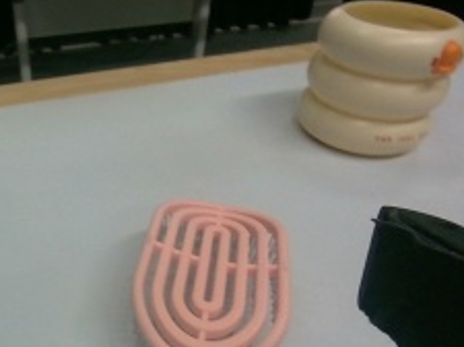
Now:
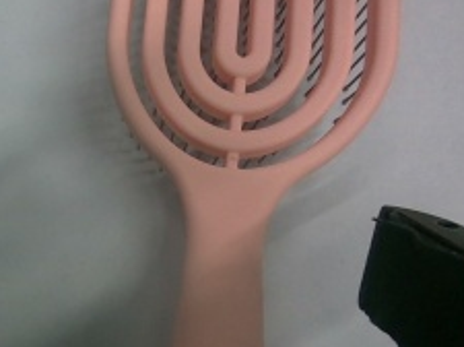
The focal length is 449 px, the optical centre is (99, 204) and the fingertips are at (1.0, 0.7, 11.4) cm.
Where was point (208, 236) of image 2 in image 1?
out of view
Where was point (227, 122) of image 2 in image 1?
[197, 335]
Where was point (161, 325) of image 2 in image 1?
out of view
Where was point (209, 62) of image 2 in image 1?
[188, 303]
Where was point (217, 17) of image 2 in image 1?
[194, 282]
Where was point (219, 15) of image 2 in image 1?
[195, 281]
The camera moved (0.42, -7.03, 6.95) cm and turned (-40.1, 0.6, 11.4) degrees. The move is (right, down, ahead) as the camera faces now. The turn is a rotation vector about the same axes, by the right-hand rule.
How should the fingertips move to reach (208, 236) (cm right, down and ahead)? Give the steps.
In image 1: out of view, so can't triangulate
Estimated depth ≈ 11.6 cm
Right of the camera = (x - centre x) × depth / focal length = (208 - 99) × 11.6 / 449 = 2.8 cm
Down from the camera = (y - centre y) × depth / focal length = (236 - 204) × 11.6 / 449 = 0.8 cm
From the fingertips = (right, down, depth) - fingertips = (2.8, 0.8, 11.6) - (1.0, 0.7, 11.4) = (1.8, 0.1, 0.2) cm
Between the fingers? yes
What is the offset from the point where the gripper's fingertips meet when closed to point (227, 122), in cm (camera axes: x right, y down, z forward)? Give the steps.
In image 1: (197, 335)
Lens distortion: small
Corrected for the turn = (197, 335) rotated by (40.1, -0.6, -11.4) degrees = (190, -16)
Parallax in y = -16 - 122 = -138 px
Pixels from centre = -16 - 204 = -220 px
Depth = (focal length × move down - pixels from centre × move ahead) / parallax = (449 × (-7.03) - (-220) × 6.95) / (-138) = (-3156.47 - (-1529)) / (-138) = -1627.47 / (-138) = 11.8 cm
Right of the camera = (x - centre x) × depth / focal length = (227 - 99) × 11.8 / 449 = 3.4 cm
Down from the camera = (y - centre y) × depth / focal length = (122 - 204) × 11.8 / 449 = -2.2 cm
From the fingertips = (right, down, depth) - fingertips = (3.4, -2.2, 11.8) - (1.0, 0.7, 11.4) = (2.4, -2.9, 0.4) cm
Between the fingers? no
